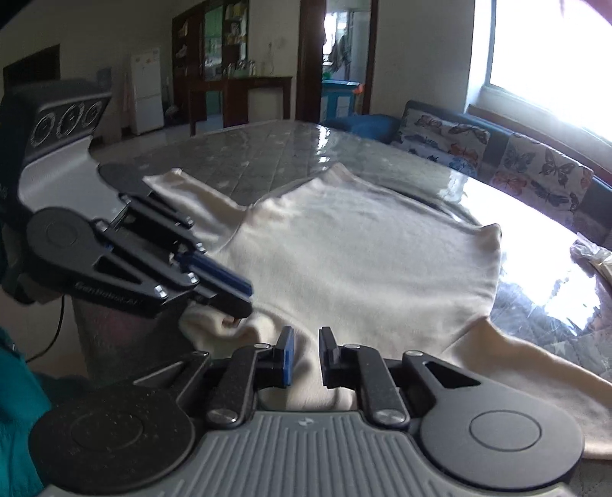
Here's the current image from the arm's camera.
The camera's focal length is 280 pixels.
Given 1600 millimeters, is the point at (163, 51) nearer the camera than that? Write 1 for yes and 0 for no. 0
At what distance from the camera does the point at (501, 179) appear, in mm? Looks like 1346 millimeters.
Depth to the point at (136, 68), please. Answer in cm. Roughly 324.5 centimeters.
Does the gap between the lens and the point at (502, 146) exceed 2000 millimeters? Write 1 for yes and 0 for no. 0
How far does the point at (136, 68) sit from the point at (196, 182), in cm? ~502.8 centimeters
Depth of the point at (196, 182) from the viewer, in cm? Roughly 38.7 centimeters from the viewpoint.
